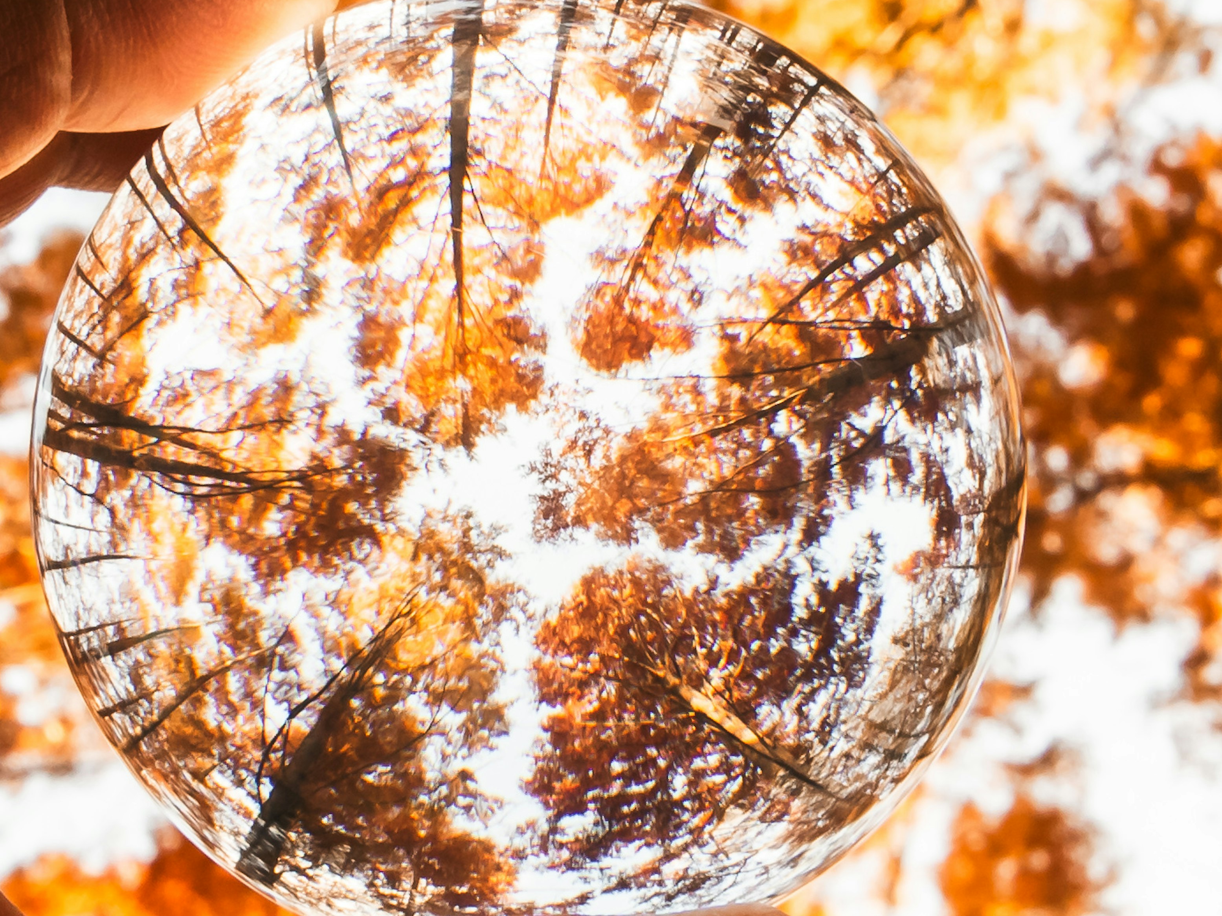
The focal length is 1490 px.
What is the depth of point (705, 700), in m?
0.121
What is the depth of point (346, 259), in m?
0.119
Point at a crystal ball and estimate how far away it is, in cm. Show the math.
Pixel: (530, 461)
Edges: (39, 514), (1013, 409)
Size in the image = √((1013 - 39)² + (514 - 409)²) = 980 px
Physical size ≈ 8.0 cm
Depth = focal length × physical size / size in the image = 1490 × 8.0 / 980 = 12.2 cm
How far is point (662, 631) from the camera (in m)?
0.118
